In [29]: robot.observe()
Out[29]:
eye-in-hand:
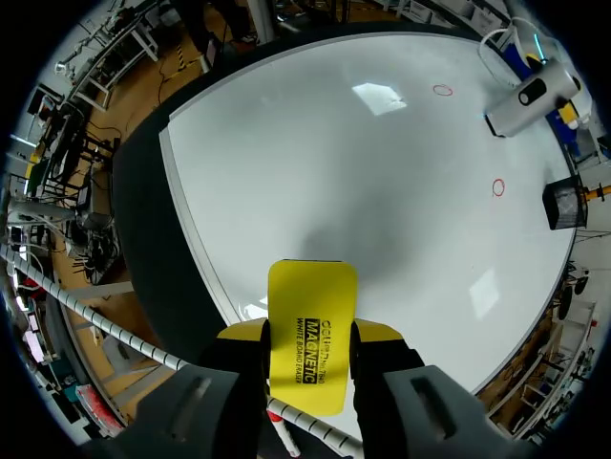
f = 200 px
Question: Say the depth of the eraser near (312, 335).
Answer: ~94 millimeters

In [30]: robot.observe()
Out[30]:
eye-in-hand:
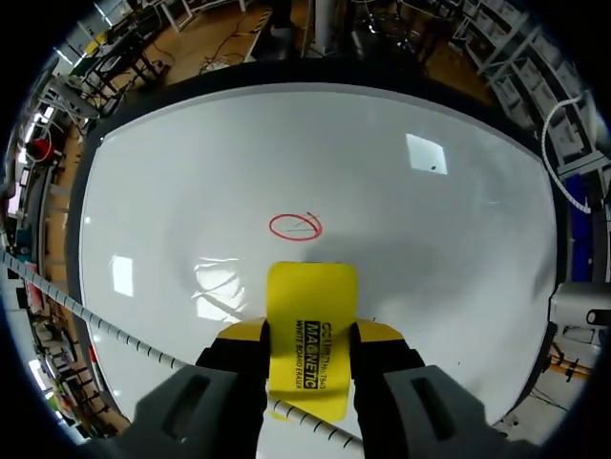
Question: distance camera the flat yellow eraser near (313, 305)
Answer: ~94 millimeters

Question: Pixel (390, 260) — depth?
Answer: ~161 millimeters

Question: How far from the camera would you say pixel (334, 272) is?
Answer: ~99 millimeters

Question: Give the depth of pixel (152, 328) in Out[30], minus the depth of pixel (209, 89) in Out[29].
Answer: -46 millimeters

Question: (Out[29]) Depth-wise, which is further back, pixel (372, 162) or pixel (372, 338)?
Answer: Pixel (372, 162)

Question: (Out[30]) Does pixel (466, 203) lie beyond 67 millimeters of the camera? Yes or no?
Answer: Yes

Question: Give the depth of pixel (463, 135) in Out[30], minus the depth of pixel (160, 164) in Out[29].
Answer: -26 millimeters

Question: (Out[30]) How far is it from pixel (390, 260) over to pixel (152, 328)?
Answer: ~259 millimeters

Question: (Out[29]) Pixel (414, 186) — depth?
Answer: ~179 millimeters

